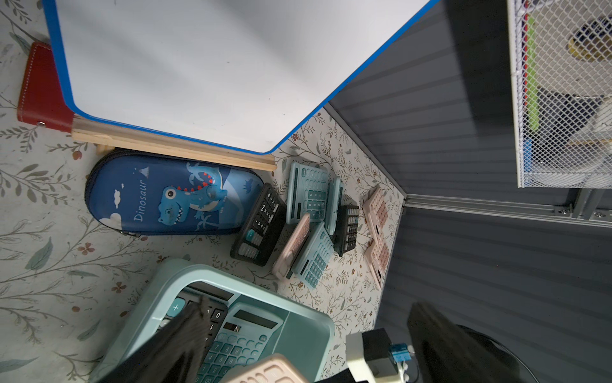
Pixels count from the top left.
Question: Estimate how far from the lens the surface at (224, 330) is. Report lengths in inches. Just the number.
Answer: 13.6

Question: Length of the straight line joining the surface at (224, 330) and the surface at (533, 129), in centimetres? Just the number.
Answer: 51.1

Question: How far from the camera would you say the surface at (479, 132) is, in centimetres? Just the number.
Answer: 47.1

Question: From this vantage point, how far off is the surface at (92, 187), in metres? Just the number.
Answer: 0.247

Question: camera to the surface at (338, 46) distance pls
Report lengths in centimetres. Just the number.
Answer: 18.7

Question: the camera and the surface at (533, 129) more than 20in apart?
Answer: Nope.

